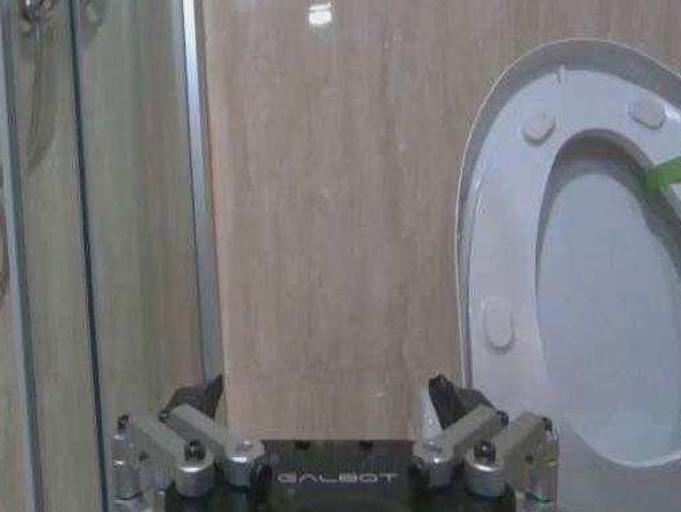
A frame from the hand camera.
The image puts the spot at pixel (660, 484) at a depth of 0.511 metres.
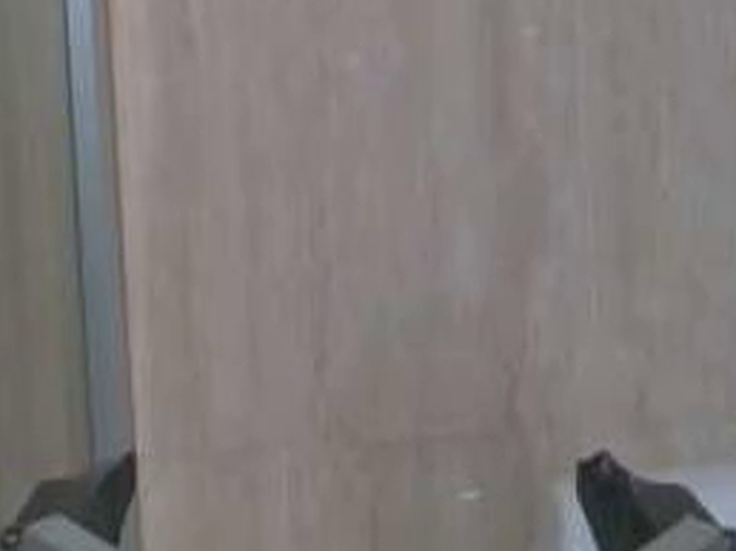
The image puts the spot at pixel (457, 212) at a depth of 0.875 metres.
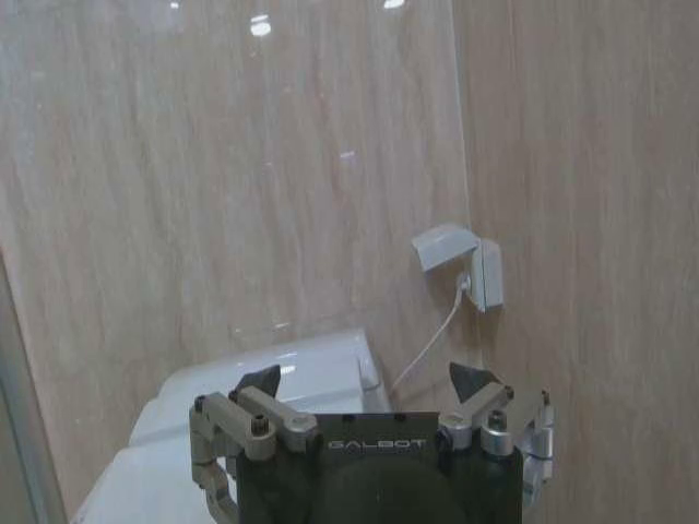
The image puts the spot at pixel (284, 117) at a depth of 0.763 metres.
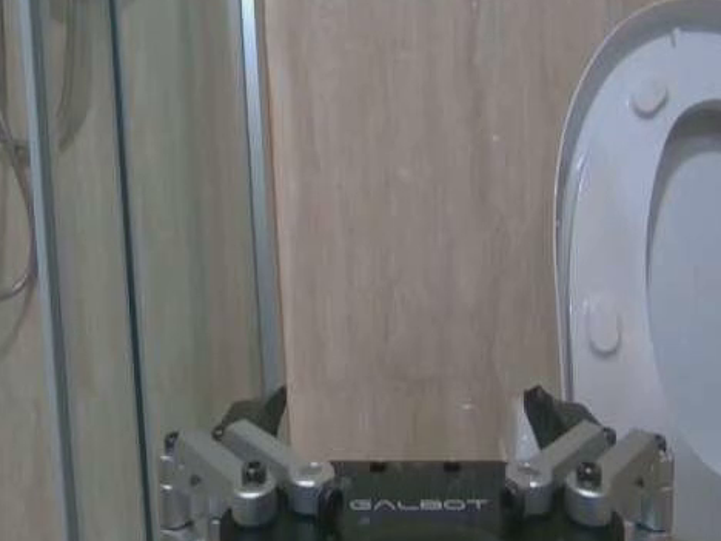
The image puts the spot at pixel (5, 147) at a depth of 0.936 metres.
